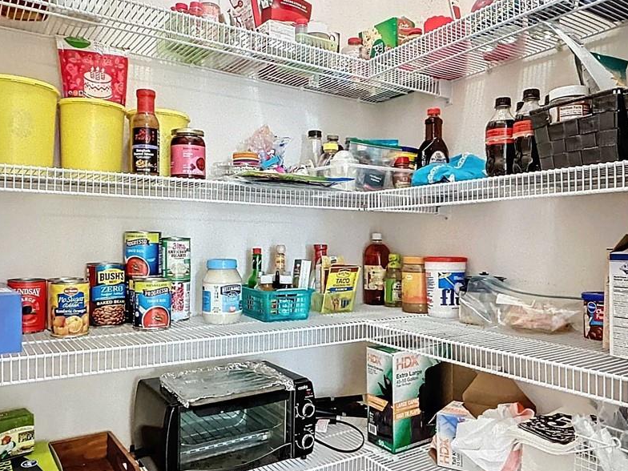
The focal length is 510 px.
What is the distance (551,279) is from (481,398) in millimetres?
362

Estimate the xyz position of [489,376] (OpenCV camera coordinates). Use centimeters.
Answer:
(47, 38, 133)

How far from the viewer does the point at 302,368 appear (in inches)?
63.5

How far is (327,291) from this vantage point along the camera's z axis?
148 centimetres

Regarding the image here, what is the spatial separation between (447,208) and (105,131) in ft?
3.20

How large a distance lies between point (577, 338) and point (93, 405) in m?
1.16

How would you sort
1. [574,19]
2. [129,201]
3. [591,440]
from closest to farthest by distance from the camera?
[591,440], [574,19], [129,201]

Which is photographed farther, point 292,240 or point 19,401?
point 292,240

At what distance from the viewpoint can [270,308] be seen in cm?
135

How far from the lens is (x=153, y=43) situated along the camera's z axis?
1.28m

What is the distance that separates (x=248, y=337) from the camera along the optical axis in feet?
3.88

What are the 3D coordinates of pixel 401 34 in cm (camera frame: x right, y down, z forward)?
(25, -57, 147)

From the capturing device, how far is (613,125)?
0.85 meters

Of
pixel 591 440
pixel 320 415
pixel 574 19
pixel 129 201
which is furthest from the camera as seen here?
pixel 320 415

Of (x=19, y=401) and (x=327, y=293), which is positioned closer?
(x=19, y=401)

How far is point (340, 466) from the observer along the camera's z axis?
132cm

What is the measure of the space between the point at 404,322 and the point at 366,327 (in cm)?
12

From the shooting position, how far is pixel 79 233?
4.14ft

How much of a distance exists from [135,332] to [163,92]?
634 mm

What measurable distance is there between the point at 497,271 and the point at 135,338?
94 centimetres

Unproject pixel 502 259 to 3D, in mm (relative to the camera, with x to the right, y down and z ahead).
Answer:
(517, 67, 1378)

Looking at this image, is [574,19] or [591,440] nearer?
[591,440]

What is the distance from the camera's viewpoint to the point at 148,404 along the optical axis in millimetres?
1265
